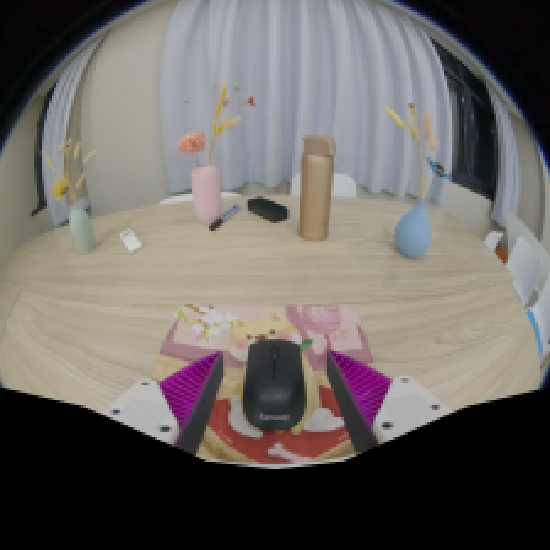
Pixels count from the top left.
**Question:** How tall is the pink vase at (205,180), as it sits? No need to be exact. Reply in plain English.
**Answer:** Its top is 13 cm up.

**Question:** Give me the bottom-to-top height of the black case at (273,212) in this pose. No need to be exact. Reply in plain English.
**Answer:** Its top is 3 cm up.

